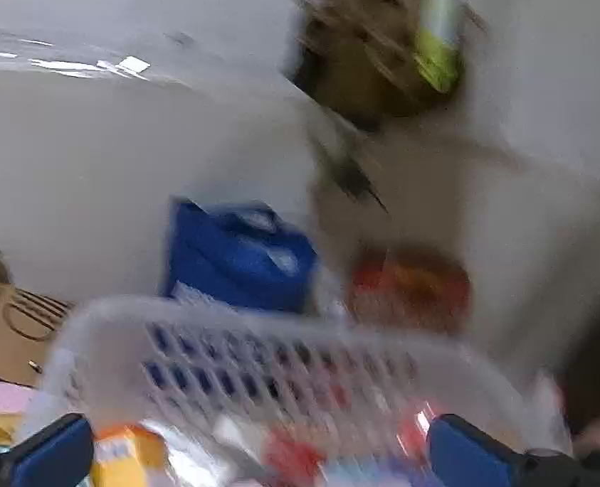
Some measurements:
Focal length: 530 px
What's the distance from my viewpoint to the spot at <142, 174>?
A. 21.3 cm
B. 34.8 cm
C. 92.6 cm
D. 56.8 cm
C

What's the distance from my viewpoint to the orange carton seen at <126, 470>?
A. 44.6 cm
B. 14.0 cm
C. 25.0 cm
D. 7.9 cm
C

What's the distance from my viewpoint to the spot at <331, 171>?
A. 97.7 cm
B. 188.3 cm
A

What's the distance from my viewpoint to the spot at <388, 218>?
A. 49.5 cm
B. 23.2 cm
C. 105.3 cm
C

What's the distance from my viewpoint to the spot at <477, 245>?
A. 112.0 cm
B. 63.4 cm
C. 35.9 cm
A

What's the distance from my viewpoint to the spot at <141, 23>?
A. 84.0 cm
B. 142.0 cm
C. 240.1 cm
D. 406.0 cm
A

